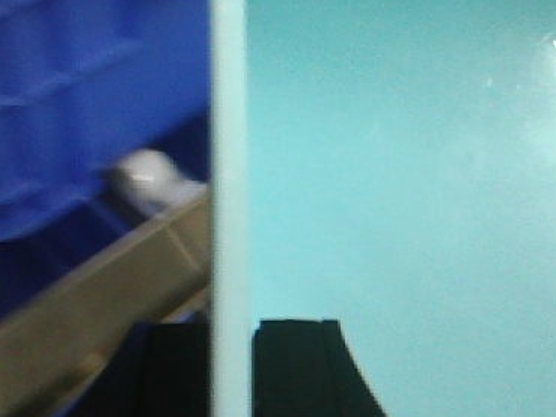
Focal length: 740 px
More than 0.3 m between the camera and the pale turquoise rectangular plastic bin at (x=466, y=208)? no
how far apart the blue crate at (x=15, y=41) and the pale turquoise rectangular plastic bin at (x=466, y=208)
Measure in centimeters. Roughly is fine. roughly 22 cm
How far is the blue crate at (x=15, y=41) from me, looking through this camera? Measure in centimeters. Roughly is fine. It's 32 cm away.
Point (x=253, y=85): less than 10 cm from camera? no
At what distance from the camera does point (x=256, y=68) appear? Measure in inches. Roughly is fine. Around 9 in.
